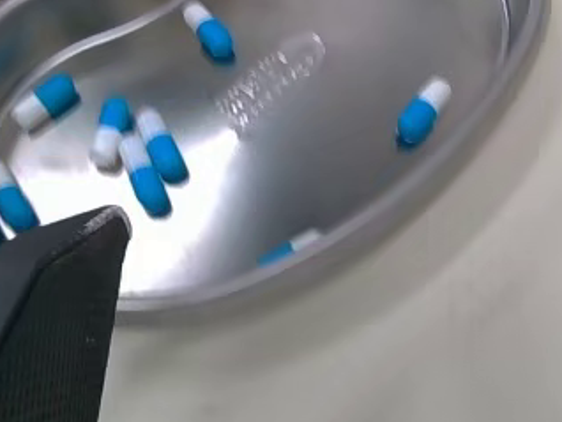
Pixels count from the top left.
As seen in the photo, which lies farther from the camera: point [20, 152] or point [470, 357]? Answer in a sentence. That's point [20, 152].
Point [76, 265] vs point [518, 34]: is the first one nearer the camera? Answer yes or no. yes
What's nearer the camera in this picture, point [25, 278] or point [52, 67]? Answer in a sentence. Point [25, 278] is closer to the camera.
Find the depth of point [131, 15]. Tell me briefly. Maybe 209 mm.
